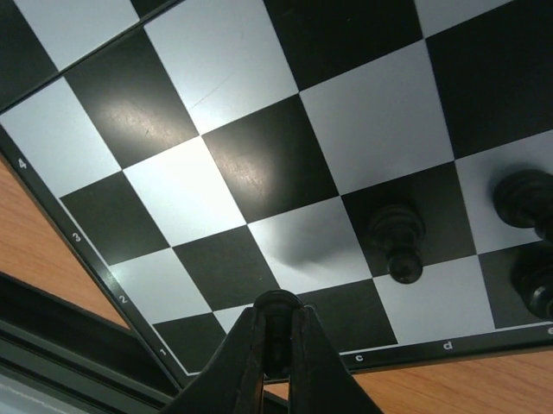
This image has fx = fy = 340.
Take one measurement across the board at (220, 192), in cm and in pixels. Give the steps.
True size ~ 15.2 cm
Edges: (31, 192), (491, 192)
Apparent size = 491 - 31 = 460 px
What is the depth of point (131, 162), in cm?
10.8
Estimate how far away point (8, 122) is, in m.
0.111
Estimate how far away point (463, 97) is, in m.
0.082
